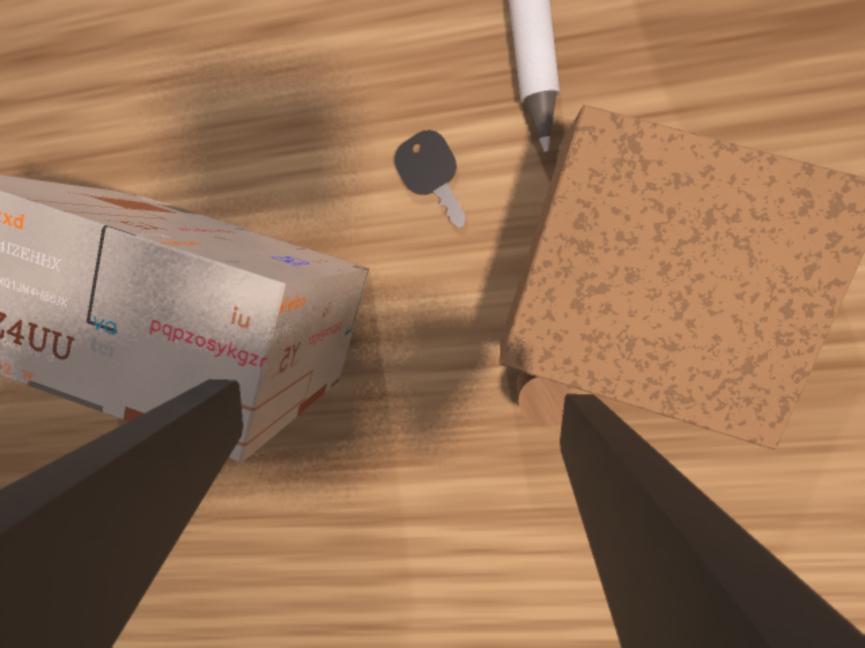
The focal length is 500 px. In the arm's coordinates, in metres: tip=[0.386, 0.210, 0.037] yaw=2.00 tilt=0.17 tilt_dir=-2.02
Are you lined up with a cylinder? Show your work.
Cylinder: at (541, 400)
Where the gripper would land: (442, 343)
Error right in the picture ≈ 0.043 m
Error up in the picture ≈ -0.016 m
Picture right, in the arm's axes = (cos(yaw), sin(yaw)) = (cos(2.00), sin(2.00)) = (-0.416, 0.909)
Picture up, in the arm's axes = (-sin(yaw), cos(yaw)) = (-0.909, -0.416)
Move = error right × picture right + error up × picture up = 0.043 × (-0.416, 0.909) + (-0.016) × (-0.909, -0.416) = (-0.003, 0.046) m
Target = tip + move = (0.386, 0.210) + (-0.003, 0.046) = (0.383, 0.256) m
Distance to move = √((-0.003)² + 0.046²) = 0.046 m
Lined up (within 0.02 m)? 0.046 ≥ 0.02, so no
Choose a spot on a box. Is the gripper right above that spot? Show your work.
Box: at (165, 305)
Where the gripper would land: (442, 343)
Error right in the picture ≈ -0.069 m
Error up in the picture ≈ 0.024 m
Picture right, in the arm's axes = (cos(yaw), sin(yaw)) = (cos(2.00), sin(2.00)) = (-0.416, 0.909)
Picture up, in the arm's axes = (-sin(yaw), cos(yaw)) = (-0.909, -0.416)
Move = error right × picture right + error up × picture up = -0.069 × (-0.416, 0.909) + 0.024 × (-0.909, -0.416) = (0.007, -0.073) m
Target = tip + move = (0.386, 0.210) + (0.007, -0.073) = (0.393, 0.137) m
Distance to move = √(0.007² + (-0.073)²) = 0.073 m
Lined up (within 0.02 m)? 0.073 ≥ 0.02, so no
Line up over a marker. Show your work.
Marker: at (535, 62)
Where the gripper would land: (442, 343)
Error right in the picture ≈ 0.034 m
Error up in the picture ≈ 0.112 m
Picture right, in the arm's axes = (cos(yaw), sin(yaw)) = (cos(2.00), sin(2.00)) = (-0.416, 0.909)
Picture up, in the arm's axes = (-sin(yaw), cos(yaw)) = (-0.909, -0.416)
Move = error right × picture right + error up × picture up = 0.034 × (-0.416, 0.909) + 0.112 × (-0.909, -0.416) = (-0.116, -0.016) m
Target = tip + move = (0.386, 0.210) + (-0.116, -0.016) = (0.270, 0.194) m
Distance to move = √((-0.116)² + (-0.016)²) = 0.117 m
Lined up before moving (within 0.02 m)? 0.117 ≥ 0.02, so no
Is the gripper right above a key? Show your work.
Key: at (430, 170)
Where the gripper would land: (442, 343)
Error right in the picture ≈ -0.007 m
Error up in the picture ≈ 0.075 m
Picture right, in the arm's axes = (cos(yaw), sin(yaw)) = (cos(2.00), sin(2.00)) = (-0.416, 0.909)
Picture up, in the arm's axes = (-sin(yaw), cos(yaw)) = (-0.909, -0.416)
Move = error right × picture right + error up × picture up = -0.007 × (-0.416, 0.909) + 0.075 × (-0.909, -0.416) = (-0.065, -0.038) m
Target = tip + move = (0.386, 0.210) + (-0.065, -0.038) = (0.321, 0.172) m
Distance to move = √((-0.065)² + (-0.038)²) = 0.075 m
Lined up (within 0.02 m)? 0.075 ≥ 0.02, so no
